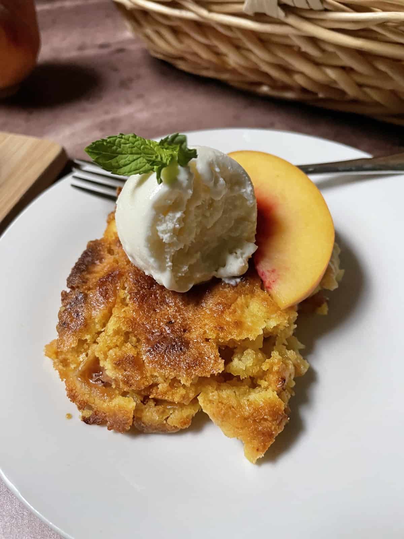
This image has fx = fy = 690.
[request] What would a ruler say the mint sprig is, lengthwise? Reply in plain English.
[reply] At full length, the mint sprig measures close to 3.9 cm.
[request] For my lab report, what is the width of the scoop of vanilla ice cream? Reply in plain English.
[reply] The span of the scoop of vanilla ice cream from edge to edge is 5.3 cm.
[request] Distance of the golden brown cobbler crust at (175, 349) relative to the peach slice at (288, 228)? Reply in plain English.
[reply] The vector from the peach slice at (288, 228) to the golden brown cobbler crust at (175, 349) has a length of 6.9 cm.
